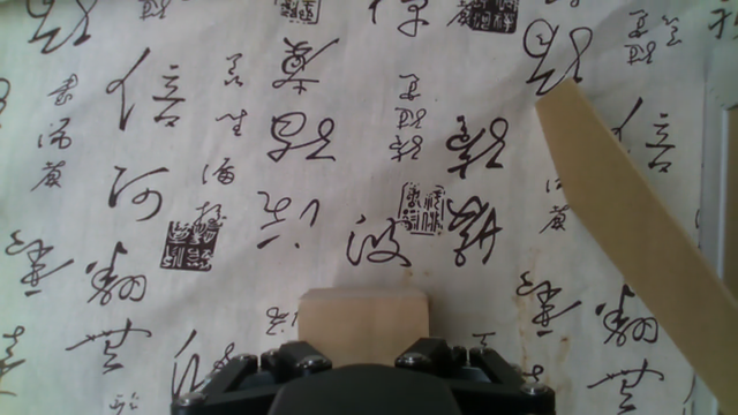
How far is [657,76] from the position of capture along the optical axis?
326 millimetres

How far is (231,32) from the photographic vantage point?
317 millimetres

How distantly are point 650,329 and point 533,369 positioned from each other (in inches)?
2.96

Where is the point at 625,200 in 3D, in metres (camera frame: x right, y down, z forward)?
(0.124, -0.002, 0.257)

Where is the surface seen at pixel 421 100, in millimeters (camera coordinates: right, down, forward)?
(30, -63, 318)

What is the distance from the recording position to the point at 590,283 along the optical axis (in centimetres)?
31.5

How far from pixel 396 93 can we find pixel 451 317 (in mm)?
139

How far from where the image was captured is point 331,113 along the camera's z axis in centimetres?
31.6

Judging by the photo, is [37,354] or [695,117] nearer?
[37,354]

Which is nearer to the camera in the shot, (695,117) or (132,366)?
(132,366)

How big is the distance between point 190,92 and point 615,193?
24.4 centimetres

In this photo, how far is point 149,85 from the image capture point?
313 millimetres

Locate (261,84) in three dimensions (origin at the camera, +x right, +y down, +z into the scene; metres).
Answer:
(-0.067, -0.072, 0.316)

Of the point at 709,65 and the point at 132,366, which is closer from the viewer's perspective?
the point at 132,366

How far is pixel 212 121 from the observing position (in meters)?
0.313

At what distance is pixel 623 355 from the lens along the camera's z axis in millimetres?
312

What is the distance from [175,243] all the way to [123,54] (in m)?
0.118

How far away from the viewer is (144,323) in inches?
11.86

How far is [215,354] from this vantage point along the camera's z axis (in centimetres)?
30.3

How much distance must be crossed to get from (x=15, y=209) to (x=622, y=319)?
0.363m

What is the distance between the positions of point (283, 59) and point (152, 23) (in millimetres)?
81
